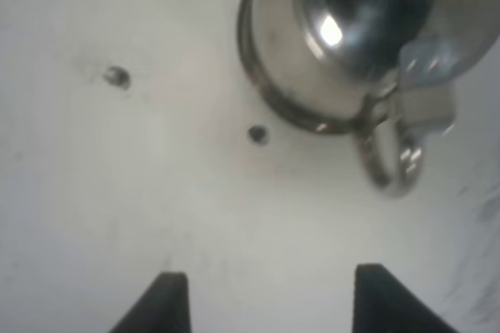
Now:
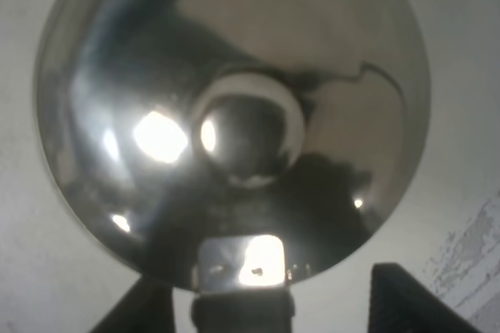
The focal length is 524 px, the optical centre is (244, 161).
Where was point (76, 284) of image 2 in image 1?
[235, 197]
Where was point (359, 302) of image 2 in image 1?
[447, 188]
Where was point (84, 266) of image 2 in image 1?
[240, 181]
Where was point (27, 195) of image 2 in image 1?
[194, 131]
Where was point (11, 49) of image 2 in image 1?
[176, 24]
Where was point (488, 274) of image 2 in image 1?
out of view
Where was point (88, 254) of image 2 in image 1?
[242, 172]
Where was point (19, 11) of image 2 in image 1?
out of view
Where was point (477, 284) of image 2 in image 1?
out of view
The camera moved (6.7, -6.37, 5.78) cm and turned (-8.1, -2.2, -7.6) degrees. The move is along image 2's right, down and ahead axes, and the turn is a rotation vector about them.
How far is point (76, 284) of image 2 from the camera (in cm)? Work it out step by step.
Same point in image 1: (235, 197)
Lens distortion: small
Without the rotation = (235, 197) rotated by (8.1, 2.2, 7.6) degrees = (255, 123)
Shift in x = 255 - 76 = 179 px
Pixels from centre = 255 - 244 = 11 px
Depth = (focal length * move right - pixels from centre * move ahead) / shift = (524 * 6.7 - 11 * 5.78) / 179 = (3510.8 - 63.58) / 179 = 3447.22 / 179 = 19.3 cm
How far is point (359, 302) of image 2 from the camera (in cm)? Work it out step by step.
Same point in image 1: (447, 188)
Lens distortion: small
Without the rotation = (447, 188) rotated by (8.1, 2.2, 7.6) degrees = (470, 142)
Shift in y = 142 - 302 = -160 px
Pixels from centre = 142 - 161 = -19 px
Depth = (focal length * move down - pixels from centre * move ahead) / shift = (524 * (-6.37) - (-19) * 5.78) / (-160) = (-3337.88 - (-109.82)) / (-160) = -3228.06 / (-160) = 20.2 cm
